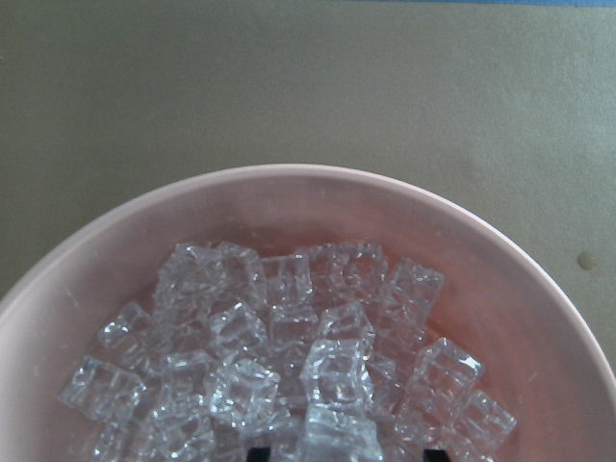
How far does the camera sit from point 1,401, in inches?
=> Looks like 5.4 in.
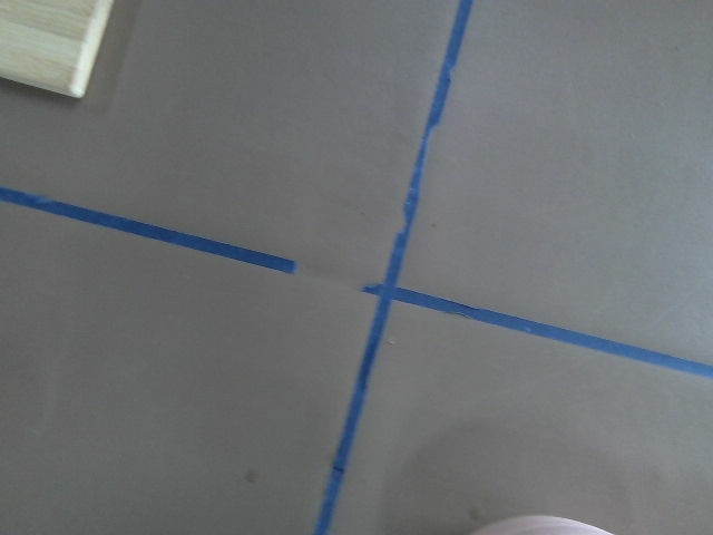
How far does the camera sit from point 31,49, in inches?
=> Looks like 14.3 in.
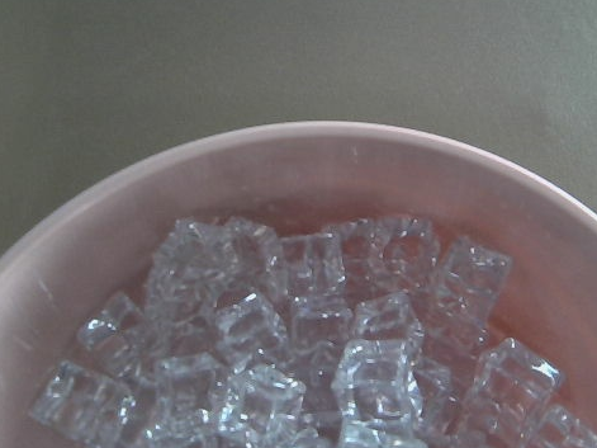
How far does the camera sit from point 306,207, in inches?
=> Looks like 7.1 in.
